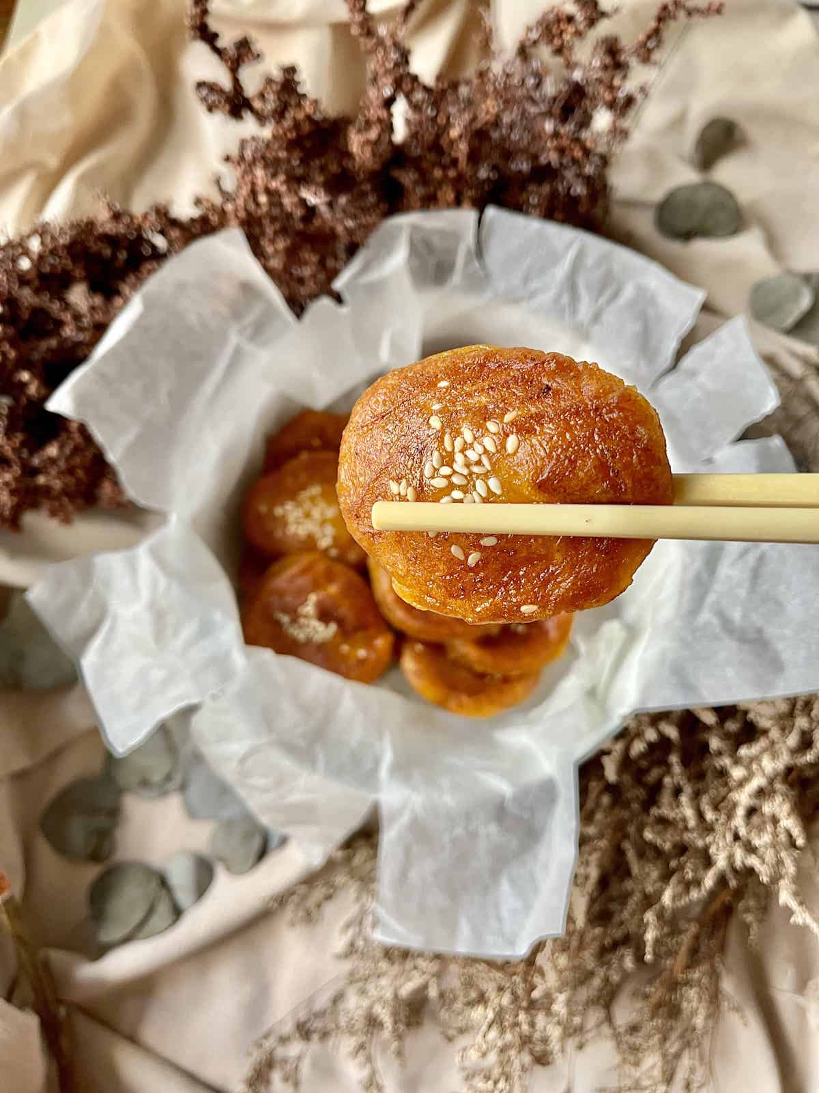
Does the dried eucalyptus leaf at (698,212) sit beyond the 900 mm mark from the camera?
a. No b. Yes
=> a
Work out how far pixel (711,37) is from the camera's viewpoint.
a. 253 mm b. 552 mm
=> b
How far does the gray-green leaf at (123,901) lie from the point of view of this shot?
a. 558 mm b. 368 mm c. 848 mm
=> a
